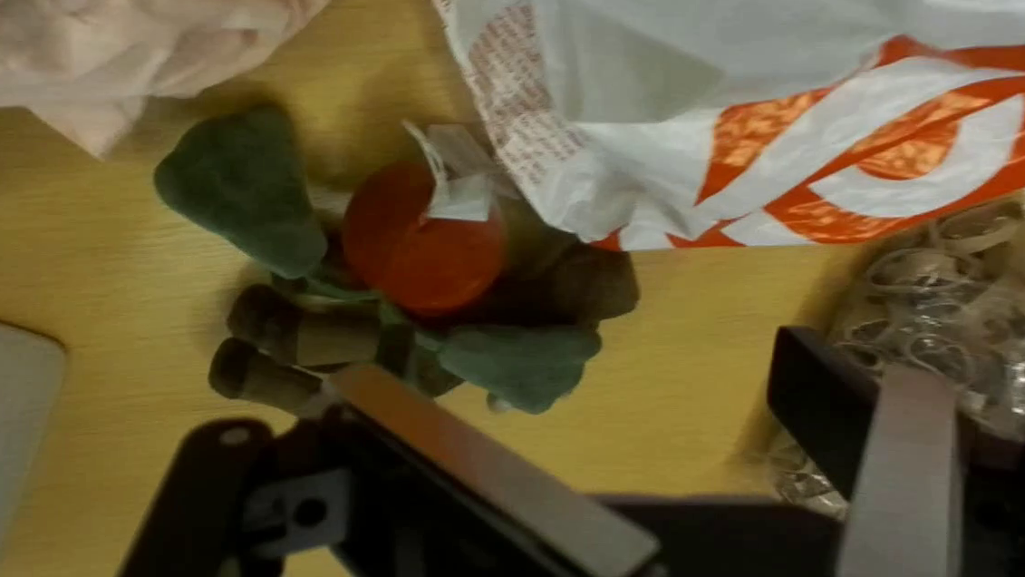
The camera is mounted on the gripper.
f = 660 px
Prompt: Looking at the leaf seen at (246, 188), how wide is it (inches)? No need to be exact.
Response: 2 inches, roughly.

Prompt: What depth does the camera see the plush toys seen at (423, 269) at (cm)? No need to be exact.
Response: I'd say 29 centimeters.

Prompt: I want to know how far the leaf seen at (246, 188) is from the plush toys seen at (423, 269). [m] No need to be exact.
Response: 0.08 meters

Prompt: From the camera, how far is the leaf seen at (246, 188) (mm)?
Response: It's roughly 280 millimeters from the lens.

